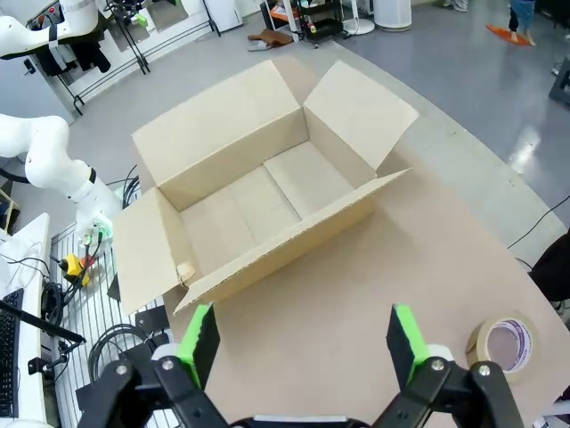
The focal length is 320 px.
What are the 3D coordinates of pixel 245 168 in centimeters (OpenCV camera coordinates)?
(-8.8, -11.7, 69.5)

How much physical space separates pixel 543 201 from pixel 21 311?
2214 millimetres

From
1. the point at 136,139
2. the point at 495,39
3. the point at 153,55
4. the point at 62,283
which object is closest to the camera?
the point at 136,139

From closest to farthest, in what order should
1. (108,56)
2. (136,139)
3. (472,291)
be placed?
1. (472,291)
2. (136,139)
3. (108,56)

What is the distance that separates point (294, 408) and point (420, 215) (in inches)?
15.59

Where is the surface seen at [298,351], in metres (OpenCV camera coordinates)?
(0.021, 0.203, 0.470)

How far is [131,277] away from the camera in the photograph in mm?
497

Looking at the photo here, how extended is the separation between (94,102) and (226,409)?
4.21 metres

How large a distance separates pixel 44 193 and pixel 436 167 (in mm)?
3425

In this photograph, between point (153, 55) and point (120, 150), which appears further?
point (153, 55)

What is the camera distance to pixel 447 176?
1.62m

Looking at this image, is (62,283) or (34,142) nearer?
(34,142)

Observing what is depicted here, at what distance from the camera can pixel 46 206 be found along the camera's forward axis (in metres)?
2.42

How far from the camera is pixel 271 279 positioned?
21.74 inches

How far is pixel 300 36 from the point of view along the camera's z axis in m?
2.81

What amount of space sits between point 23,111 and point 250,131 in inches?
148.76

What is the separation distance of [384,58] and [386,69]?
0.18 m

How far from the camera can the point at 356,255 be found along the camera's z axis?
53.8cm

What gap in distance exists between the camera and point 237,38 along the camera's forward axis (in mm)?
3250

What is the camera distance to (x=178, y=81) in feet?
9.74

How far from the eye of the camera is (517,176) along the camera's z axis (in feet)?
4.92

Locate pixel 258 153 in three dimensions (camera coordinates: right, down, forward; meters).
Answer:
(-0.058, -0.148, 0.680)
